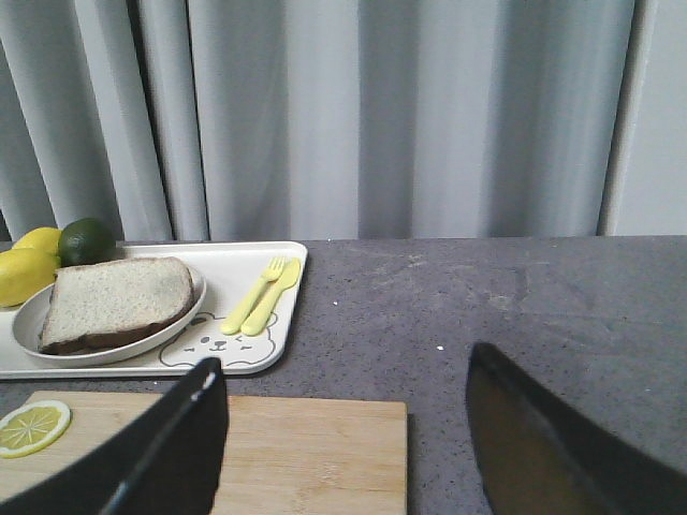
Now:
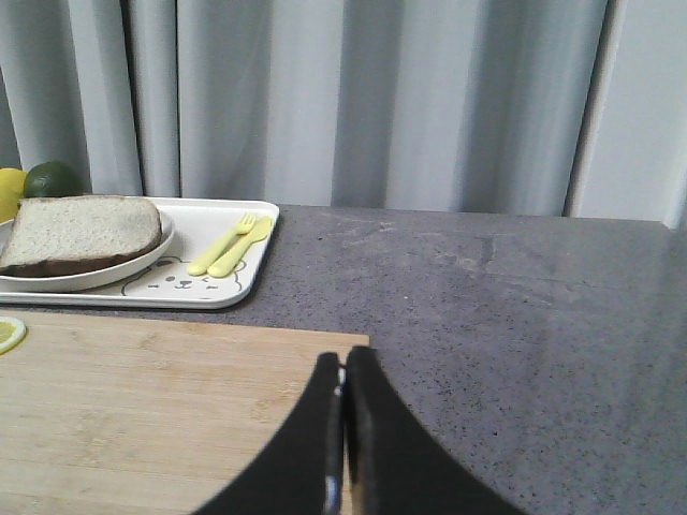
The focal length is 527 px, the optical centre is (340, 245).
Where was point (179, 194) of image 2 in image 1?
[208, 235]
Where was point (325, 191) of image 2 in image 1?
[352, 222]
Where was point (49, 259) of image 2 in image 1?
[88, 333]
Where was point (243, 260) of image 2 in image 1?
[274, 312]
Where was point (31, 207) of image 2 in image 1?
[67, 277]
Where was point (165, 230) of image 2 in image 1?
[197, 286]
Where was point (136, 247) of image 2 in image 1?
[170, 313]
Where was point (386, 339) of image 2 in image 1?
[423, 401]
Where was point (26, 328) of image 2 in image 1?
[71, 412]
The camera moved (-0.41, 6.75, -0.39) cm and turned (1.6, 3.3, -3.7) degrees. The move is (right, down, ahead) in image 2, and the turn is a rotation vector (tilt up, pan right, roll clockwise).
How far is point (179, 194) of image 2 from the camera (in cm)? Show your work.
In image 1: (208, 235)
Lens distortion: small
Corrected for the turn = (208, 235) rotated by (-1.6, -3.3, 3.7) degrees = (176, 240)
Disparity in y = 240 − 194 = 46 px
Pixels from centre = 240 − 245 = -5 px
Depth = (focal length × move down − pixels from centre × move ahead) / disparity = (527 × 6.75 − (-5) × (-0.39)) / 46 = (3557.25 − 1.95) / 46 = 3555.3 / 46 = 77.3 cm
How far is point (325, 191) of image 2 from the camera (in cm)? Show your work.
In image 1: (352, 222)
Lens distortion: small
Corrected for the turn = (352, 222) rotated by (-1.6, -3.3, 3.7) degrees = (323, 237)
Disparity in y = 237 − 191 = 46 px
Pixels from centre = 237 − 245 = -8 px
Depth = (focal length × move down − pixels from centre × move ahead) / disparity = (527 × 6.75 − (-8) × (-0.39)) / 46 = (3557.25 − 3.12) / 46 = 3554.13 / 46 = 77.3 cm
